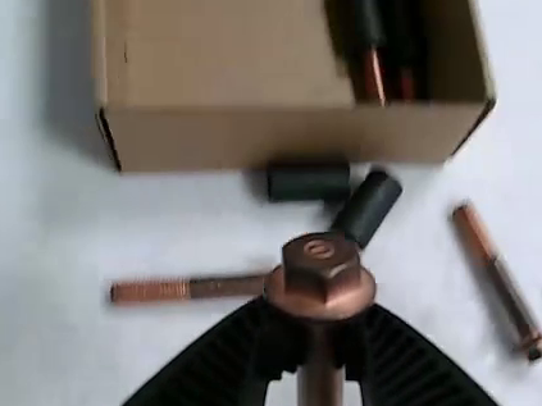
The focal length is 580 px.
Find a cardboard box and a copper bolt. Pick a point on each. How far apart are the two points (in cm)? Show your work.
Cardboard box: at (221, 73), depth ≈ 26.8 cm
Copper bolt: at (537, 343), depth ≈ 24.7 cm
Difference across the image ≈ 18.5 cm
Depth difference = 26.8 - 24.7 = 2.1 cm
Distance = sqrt(difference across the image^2 + depth difference^2) = sqrt(18.5^2 + 2.1^2) = 18.6 cm
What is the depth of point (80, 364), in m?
0.22
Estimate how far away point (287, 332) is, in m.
0.11
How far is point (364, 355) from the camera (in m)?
0.11
